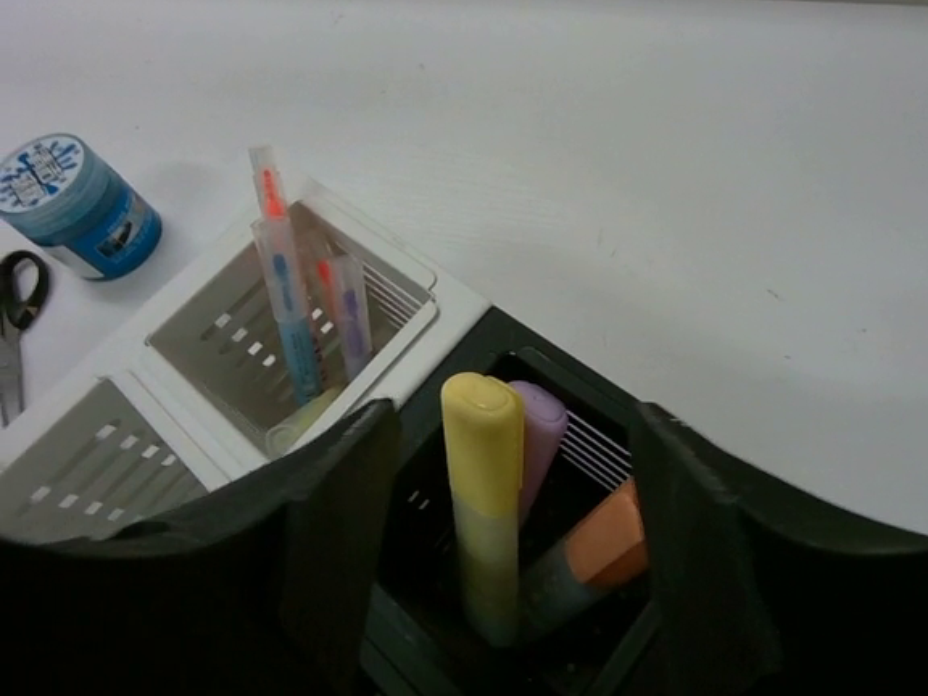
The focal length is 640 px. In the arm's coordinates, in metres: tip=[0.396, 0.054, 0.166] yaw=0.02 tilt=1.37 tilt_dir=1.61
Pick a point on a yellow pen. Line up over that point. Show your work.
Yellow pen: at (480, 408)
Where the gripper would land: (527, 457)
Gap right in the picture ≈ -0.010 m
Gap up in the picture ≈ 0.009 m
Picture right, in the arm's axes = (cos(yaw), sin(yaw)) = (cos(0.02), sin(0.02)) = (1.000, 0.020)
Picture up, in the arm's axes = (-sin(yaw), cos(yaw)) = (-0.020, 1.000)
Move = gap right × picture right + gap up × picture up = -0.010 × (1.000, 0.020) + 0.009 × (-0.020, 1.000) = (-0.010, 0.009) m
Target = tip + move = (0.396, 0.054) + (-0.010, 0.009) = (0.386, 0.063) m
Distance to move = √((-0.010)² + 0.009²) = 0.013 m
Lined up to begin with (within 0.02 m)? 0.013 < 0.02, so yes
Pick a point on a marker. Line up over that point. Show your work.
Marker: at (600, 555)
Where the gripper would land: (527, 457)
Gap right in the picture ≈ 0.019 m
Gap up in the picture ≈ -0.022 m
Picture right, in the arm's axes = (cos(yaw), sin(yaw)) = (cos(0.02), sin(0.02)) = (1.000, 0.020)
Picture up, in the arm's axes = (-sin(yaw), cos(yaw)) = (-0.020, 1.000)
Move = gap right × picture right + gap up × picture up = 0.019 × (1.000, 0.020) + (-0.022) × (-0.020, 1.000) = (0.019, -0.022) m
Target = tip + move = (0.396, 0.054) + (0.019, -0.022) = (0.415, 0.032) m
Distance to move = √(0.019² + (-0.022)²) = 0.029 m
Lined up to begin with (within 0.02 m)? 0.029 ≥ 0.02, so no
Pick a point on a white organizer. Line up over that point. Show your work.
White organizer: at (163, 418)
Where the gripper would land: (527, 457)
Gap right in the picture ≈ -0.120 m
Gap up in the picture ≈ 0.020 m
Picture right, in the arm's axes = (cos(yaw), sin(yaw)) = (cos(0.02), sin(0.02)) = (1.000, 0.020)
Picture up, in the arm's axes = (-sin(yaw), cos(yaw)) = (-0.020, 1.000)
Move = gap right × picture right + gap up × picture up = -0.120 × (1.000, 0.020) + 0.020 × (-0.020, 1.000) = (-0.120, 0.018) m
Target = tip + move = (0.396, 0.054) + (-0.120, 0.018) = (0.276, 0.072) m
Distance to move = √((-0.120)² + 0.018²) = 0.121 m
Lined up to begin with (within 0.02 m)? 0.121 ≥ 0.02, so no
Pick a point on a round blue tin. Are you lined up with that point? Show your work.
Round blue tin: at (66, 198)
Where the gripper would land: (527, 457)
Gap right in the picture ≈ -0.271 m
Gap up in the picture ≈ 0.186 m
Picture right, in the arm's axes = (cos(yaw), sin(yaw)) = (cos(0.02), sin(0.02)) = (1.000, 0.020)
Picture up, in the arm's axes = (-sin(yaw), cos(yaw)) = (-0.020, 1.000)
Move = gap right × picture right + gap up × picture up = -0.271 × (1.000, 0.020) + 0.186 × (-0.020, 1.000) = (-0.275, 0.181) m
Target = tip + move = (0.396, 0.054) + (-0.275, 0.181) = (0.121, 0.235) m
Distance to move = √((-0.275)² + 0.181²) = 0.329 m
Lined up (within 0.02 m)? 0.329 ≥ 0.02, so no
